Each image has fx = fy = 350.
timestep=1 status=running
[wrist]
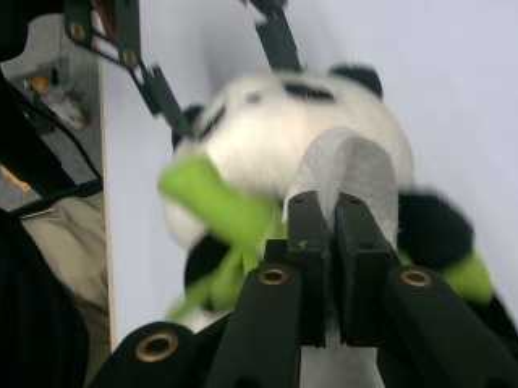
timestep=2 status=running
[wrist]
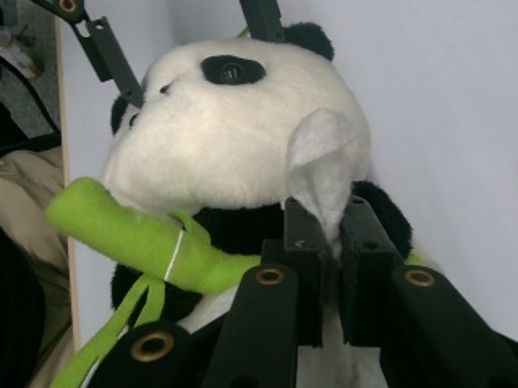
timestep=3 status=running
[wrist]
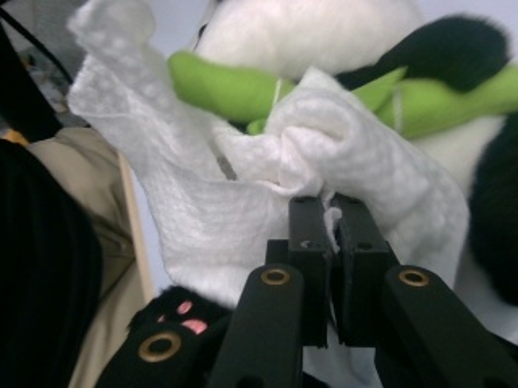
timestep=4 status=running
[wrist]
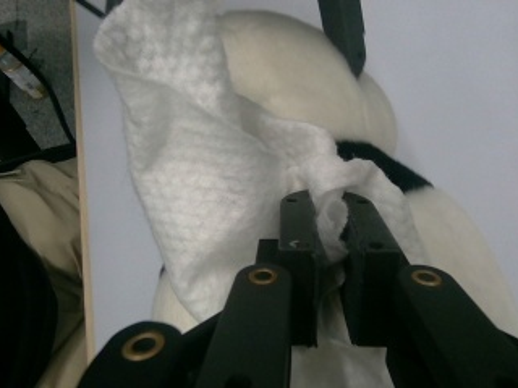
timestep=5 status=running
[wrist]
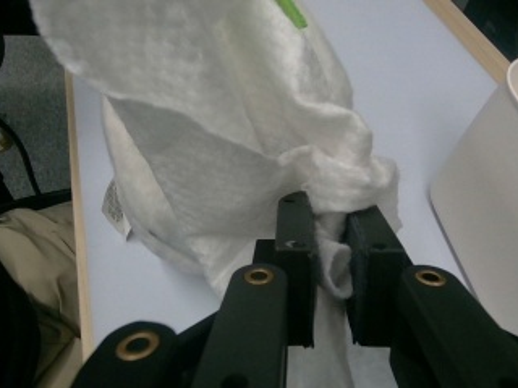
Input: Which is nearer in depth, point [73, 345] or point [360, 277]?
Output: point [360, 277]
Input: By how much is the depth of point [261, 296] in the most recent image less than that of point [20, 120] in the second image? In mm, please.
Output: 1019
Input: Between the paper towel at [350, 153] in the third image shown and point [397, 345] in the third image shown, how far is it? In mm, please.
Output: 48
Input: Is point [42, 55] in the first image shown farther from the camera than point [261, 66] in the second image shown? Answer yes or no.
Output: yes
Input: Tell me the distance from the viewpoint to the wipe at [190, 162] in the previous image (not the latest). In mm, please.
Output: 101
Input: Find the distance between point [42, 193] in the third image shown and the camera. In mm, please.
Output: 337
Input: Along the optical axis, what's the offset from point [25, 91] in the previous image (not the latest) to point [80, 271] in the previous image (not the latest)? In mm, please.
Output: -759
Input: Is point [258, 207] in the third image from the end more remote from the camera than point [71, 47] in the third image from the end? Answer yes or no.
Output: no
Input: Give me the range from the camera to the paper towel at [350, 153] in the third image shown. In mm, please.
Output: 92
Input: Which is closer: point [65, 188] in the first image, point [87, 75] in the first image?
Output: point [65, 188] in the first image
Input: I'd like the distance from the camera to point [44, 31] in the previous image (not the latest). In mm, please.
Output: 1278
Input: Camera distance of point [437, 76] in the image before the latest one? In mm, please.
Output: 279
